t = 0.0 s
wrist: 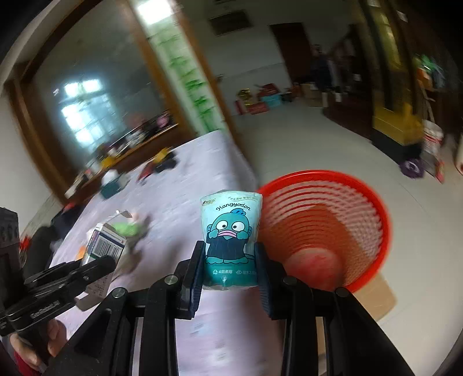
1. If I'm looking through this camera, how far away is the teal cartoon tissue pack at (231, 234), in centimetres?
11.2 cm
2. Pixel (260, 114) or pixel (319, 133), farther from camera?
Pixel (260, 114)
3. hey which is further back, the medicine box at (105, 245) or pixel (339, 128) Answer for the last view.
Pixel (339, 128)
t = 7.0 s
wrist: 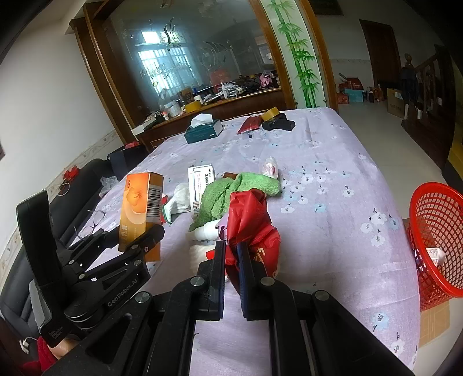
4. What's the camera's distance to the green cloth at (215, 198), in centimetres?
27.2 cm
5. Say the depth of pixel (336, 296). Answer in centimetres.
14.7 cm
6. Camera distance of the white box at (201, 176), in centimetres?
35.2 cm
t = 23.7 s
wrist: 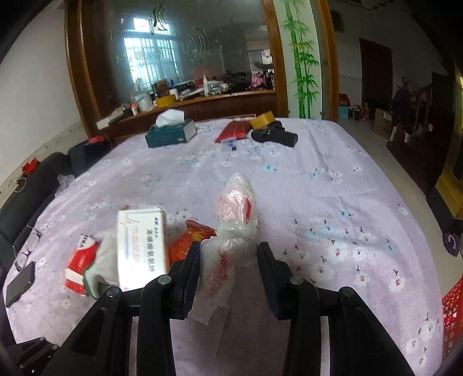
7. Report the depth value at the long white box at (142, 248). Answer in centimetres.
15.6 cm
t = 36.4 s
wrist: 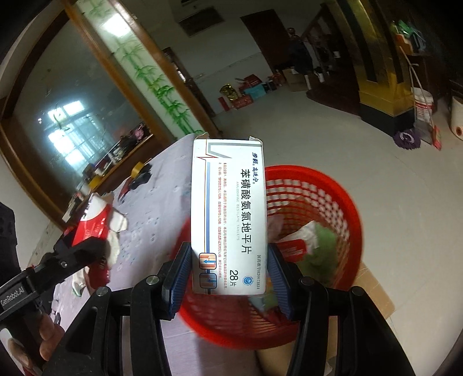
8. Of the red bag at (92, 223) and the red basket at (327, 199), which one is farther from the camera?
The red basket
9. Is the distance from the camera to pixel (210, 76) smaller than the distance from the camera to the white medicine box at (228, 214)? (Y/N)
N
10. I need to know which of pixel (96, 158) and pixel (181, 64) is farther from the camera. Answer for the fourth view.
Pixel (181, 64)
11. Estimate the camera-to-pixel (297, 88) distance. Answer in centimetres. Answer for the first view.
347.9 cm
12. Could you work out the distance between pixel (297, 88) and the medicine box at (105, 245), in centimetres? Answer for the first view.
472.0 cm
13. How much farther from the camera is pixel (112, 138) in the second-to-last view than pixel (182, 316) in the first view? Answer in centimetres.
98.2 cm
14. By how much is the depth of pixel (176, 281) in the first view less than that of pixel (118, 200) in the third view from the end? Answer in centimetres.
48.2 cm
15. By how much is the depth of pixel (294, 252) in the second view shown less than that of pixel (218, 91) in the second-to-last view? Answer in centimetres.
49.6 cm
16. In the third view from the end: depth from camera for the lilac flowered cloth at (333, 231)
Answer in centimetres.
21.3 cm
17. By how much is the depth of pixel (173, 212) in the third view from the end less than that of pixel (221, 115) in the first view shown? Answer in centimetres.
71.2 cm
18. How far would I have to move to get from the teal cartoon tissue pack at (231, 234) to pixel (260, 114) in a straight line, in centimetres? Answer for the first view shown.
390.7 cm
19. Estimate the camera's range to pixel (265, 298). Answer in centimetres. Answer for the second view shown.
7.1 cm
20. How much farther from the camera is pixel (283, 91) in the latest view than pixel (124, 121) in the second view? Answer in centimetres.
171.8 cm
